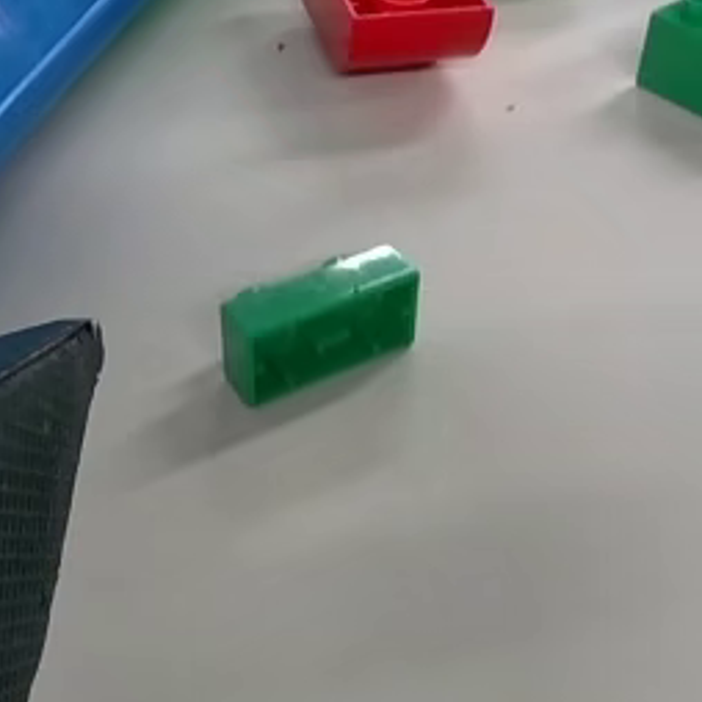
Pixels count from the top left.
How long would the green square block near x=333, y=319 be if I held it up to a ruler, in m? approximately 0.033 metres
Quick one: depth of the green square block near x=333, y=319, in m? approximately 0.171 metres
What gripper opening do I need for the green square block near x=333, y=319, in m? approximately 0.017 metres
